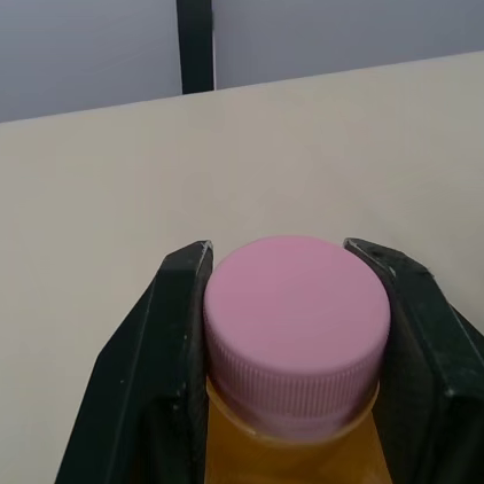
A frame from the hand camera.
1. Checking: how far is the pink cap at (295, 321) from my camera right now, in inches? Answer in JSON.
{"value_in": 2.8}
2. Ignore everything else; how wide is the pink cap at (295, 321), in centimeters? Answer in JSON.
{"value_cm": 2.8}
